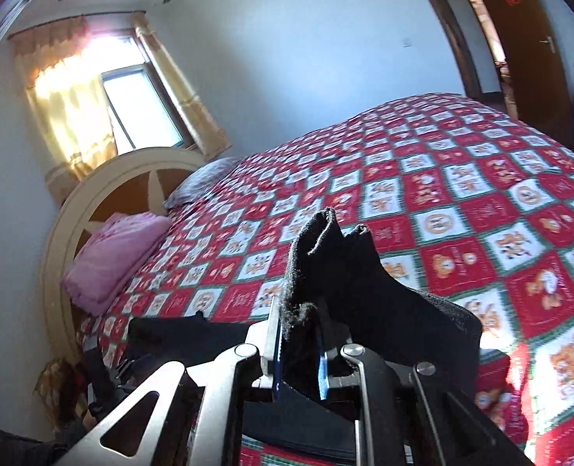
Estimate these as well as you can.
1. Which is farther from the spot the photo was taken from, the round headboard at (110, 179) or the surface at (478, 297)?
round headboard at (110, 179)
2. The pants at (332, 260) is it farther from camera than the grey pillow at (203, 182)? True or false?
false
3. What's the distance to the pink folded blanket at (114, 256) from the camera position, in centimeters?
78.6
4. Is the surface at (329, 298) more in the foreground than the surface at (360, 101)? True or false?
true
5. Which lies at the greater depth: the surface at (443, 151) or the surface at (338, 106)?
surface at (338, 106)
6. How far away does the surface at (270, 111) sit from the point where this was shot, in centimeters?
228.8
